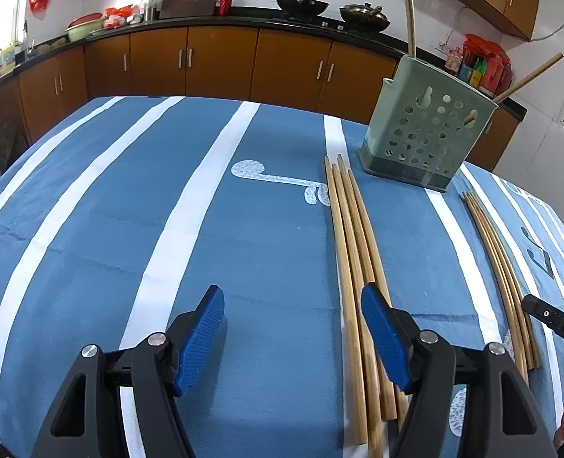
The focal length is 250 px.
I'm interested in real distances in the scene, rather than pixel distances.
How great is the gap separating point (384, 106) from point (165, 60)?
1.38 metres

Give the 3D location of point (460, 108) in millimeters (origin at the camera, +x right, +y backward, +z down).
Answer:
(192, -198, -131)

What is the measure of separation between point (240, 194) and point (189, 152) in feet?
0.29

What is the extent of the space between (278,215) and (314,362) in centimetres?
11.9

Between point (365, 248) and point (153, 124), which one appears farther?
point (153, 124)

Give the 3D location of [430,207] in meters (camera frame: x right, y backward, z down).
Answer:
(0.174, -0.258, -0.025)

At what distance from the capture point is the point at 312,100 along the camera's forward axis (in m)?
1.27

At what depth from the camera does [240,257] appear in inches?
6.80

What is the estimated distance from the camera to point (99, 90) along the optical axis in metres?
1.12

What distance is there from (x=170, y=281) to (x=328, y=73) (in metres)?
1.36

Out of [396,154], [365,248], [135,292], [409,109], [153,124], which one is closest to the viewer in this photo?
[135,292]

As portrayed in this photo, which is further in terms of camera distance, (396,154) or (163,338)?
(396,154)

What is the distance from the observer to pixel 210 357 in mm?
123

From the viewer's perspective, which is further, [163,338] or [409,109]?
[409,109]

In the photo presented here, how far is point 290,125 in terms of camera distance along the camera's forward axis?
1.089ft

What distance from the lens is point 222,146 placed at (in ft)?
0.88

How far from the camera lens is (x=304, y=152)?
28.6 cm

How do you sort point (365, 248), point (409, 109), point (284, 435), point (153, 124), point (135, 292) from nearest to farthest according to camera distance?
point (284, 435) < point (135, 292) < point (365, 248) < point (409, 109) < point (153, 124)

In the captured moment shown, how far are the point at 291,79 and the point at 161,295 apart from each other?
4.426 ft

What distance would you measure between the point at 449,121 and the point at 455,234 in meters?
0.13

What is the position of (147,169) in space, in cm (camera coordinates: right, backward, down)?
(-13.6, -22.3, -5.9)

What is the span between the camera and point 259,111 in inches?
13.85

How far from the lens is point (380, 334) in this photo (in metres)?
0.09
